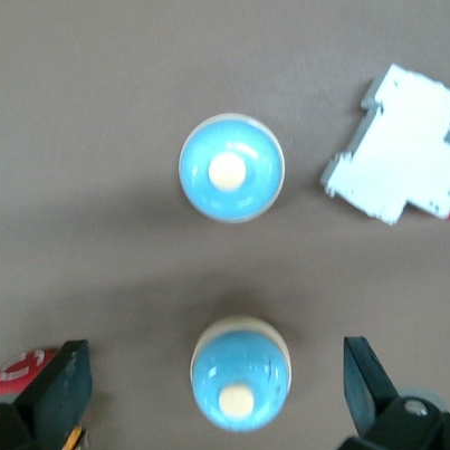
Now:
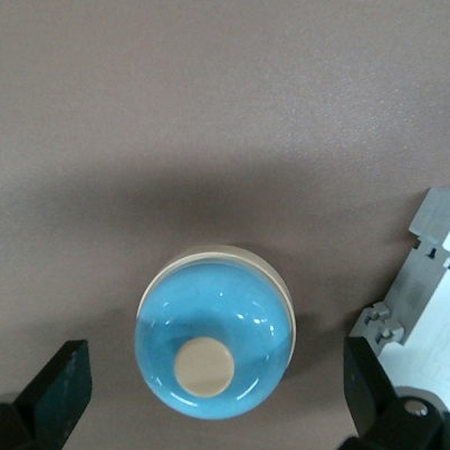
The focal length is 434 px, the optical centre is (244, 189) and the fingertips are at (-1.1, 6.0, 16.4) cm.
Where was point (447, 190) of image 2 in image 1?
[381, 72]
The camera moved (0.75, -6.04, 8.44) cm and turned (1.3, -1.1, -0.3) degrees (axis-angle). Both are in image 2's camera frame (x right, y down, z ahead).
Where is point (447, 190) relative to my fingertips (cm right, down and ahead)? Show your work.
In image 1: (381, 72)
Lens distortion: small
With the camera's turn undone = (381, 72) rotated by (-1.3, 1.1, 0.3) degrees = (390, 83)
Shift in y = 83 - 190 = -107 px
Pixels from centre = 83 - 189 = -106 px
Depth = (focal length · move down - pixels from centre · move ahead) / shift = (434 · (-6.04) - (-106) · 8.44) / (-107) = (-2621.36 - (-894.64)) / (-107) = -1726.72 / (-107) = 16.1 cm
Right of the camera = (x - centre x) · depth / focal length = (447 - 244) · 16.1 / 434 = 7.5 cm
Down from the camera = (y - centre y) · depth / focal length = (190 - 189) · 16.1 / 434 = 0.0 cm
From the fingertips = (right, down, depth) - fingertips = (7.5, 0.0, 16.1) - (-1.1, 6.0, 16.4) = (8.6, -6.0, -0.3) cm
Would closing now pinch that exact spot? no
